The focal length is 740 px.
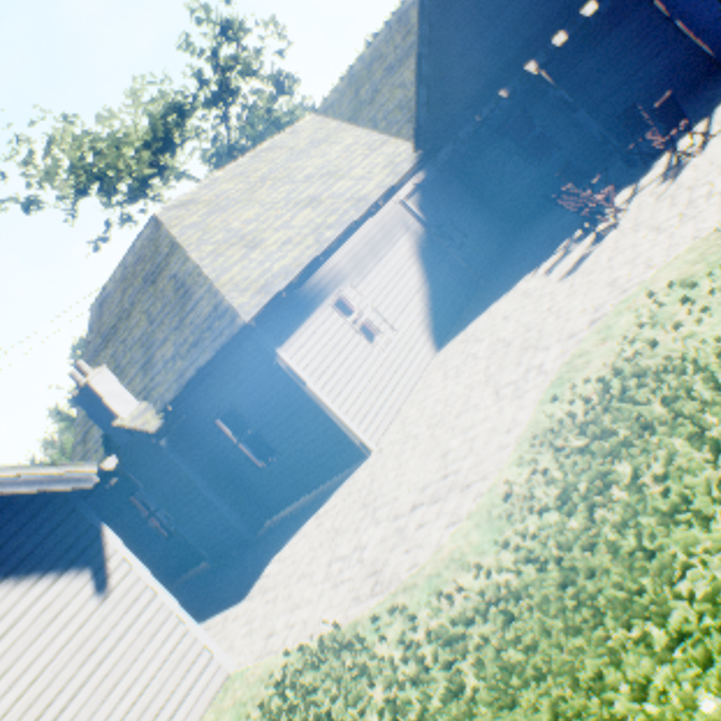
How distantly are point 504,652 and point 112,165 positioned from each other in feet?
136

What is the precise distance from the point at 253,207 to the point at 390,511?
11042mm

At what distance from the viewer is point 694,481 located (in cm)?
622

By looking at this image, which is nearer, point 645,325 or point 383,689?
point 383,689

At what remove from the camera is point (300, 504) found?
1623 cm

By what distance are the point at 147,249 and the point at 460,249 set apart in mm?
8843

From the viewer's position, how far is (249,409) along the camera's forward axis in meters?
15.8

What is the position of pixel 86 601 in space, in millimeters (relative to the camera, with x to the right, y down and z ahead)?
(-3764, 3177, 10437)

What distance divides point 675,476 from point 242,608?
29.6 ft

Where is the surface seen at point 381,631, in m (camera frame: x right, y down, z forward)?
(0.16, 2.75, 8.50)

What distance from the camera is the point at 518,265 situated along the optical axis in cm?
1792

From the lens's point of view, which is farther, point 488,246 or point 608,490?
point 488,246

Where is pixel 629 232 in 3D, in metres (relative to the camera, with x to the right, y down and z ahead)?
(4.43, -2.24, 12.75)

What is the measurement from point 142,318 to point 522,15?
12738mm

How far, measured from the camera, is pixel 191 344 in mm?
16123

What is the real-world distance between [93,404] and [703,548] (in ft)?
47.8

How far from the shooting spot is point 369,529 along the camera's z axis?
11.4 metres

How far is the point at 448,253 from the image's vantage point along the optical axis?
64.3 feet

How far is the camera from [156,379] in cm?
1749

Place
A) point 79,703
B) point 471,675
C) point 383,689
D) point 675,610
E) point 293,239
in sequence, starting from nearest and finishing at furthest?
point 675,610
point 471,675
point 383,689
point 79,703
point 293,239

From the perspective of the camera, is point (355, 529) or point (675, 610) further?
point (355, 529)

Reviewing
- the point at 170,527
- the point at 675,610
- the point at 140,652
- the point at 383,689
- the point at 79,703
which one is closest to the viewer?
the point at 675,610

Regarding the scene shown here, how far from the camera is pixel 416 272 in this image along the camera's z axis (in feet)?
60.3
